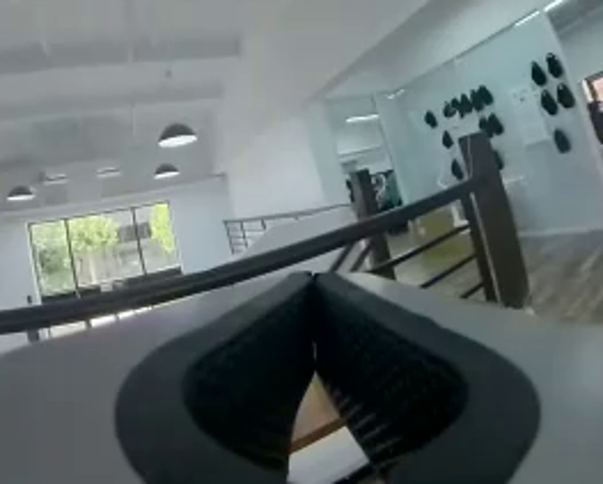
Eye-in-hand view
(1) Is the surface at (35,228) in excess of 30 ft from the lens?
Solution: Nope
(2) Find the depth of the surface at (37,74). Answer in feet. Leave out the unit.
Solution: 12.0
(3) Which is closer to the camera if you compare the surface at (576,99) and the surface at (42,255)?
Solution: surface at (576,99)
(4) Which of the two, the surface at (397,246) or the surface at (475,99), is further from the camera?
Solution: surface at (397,246)
(5) Estimate how far the surface at (581,255) lies from the surface at (37,74) in the physical scene. Answer in feet. Leave out the unit.
Solution: 21.5
